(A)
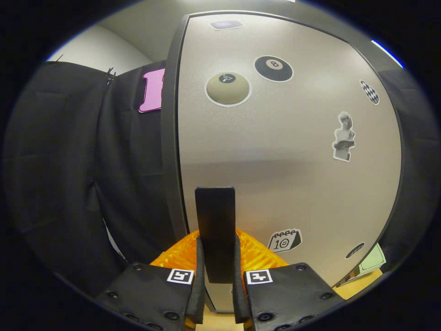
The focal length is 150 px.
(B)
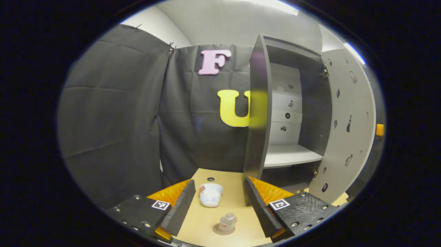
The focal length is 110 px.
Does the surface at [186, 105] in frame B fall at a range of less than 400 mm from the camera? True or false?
false

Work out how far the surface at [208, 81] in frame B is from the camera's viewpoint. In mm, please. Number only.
849

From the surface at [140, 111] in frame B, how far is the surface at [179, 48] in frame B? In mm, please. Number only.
870

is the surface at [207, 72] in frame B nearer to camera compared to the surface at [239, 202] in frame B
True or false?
false

